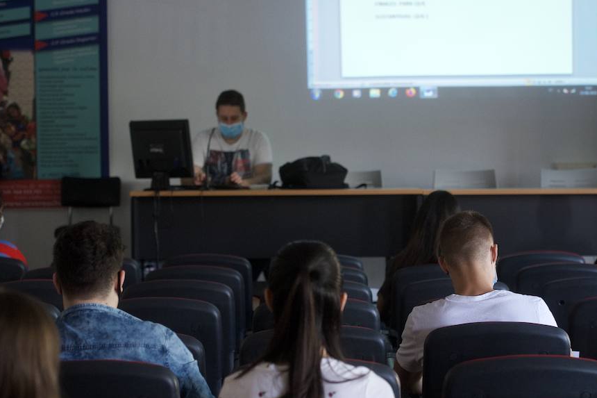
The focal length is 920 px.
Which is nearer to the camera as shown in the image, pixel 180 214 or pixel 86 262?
pixel 86 262

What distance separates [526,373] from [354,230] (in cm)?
474

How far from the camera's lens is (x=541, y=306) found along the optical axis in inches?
116

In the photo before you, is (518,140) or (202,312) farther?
(518,140)

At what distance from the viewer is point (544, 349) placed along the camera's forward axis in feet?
8.29

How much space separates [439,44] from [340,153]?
1.35 metres

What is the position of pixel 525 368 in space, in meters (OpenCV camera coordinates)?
(0.52, 0.39, 2.09)

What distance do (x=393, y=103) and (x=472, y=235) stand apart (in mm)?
5273

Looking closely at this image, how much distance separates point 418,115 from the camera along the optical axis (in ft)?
26.9

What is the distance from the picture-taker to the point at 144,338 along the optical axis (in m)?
2.49

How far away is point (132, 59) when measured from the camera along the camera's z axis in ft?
27.9

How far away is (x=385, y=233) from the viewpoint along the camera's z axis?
6.81 meters

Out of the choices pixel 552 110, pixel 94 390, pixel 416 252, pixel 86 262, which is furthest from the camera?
pixel 552 110

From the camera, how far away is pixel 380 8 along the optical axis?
764 cm

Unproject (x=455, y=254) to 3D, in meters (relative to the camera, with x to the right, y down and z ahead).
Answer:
(0.53, 0.19, 3.08)

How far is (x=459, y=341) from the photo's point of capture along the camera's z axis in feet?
8.54

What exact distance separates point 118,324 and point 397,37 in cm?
556

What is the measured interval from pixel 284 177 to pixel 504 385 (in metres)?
4.84

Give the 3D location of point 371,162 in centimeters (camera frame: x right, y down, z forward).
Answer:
(66, -33, 832)

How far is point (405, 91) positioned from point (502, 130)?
948mm

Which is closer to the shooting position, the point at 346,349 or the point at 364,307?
the point at 346,349

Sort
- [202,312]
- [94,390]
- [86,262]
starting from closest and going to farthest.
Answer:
[94,390], [86,262], [202,312]

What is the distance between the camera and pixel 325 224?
22.4 ft
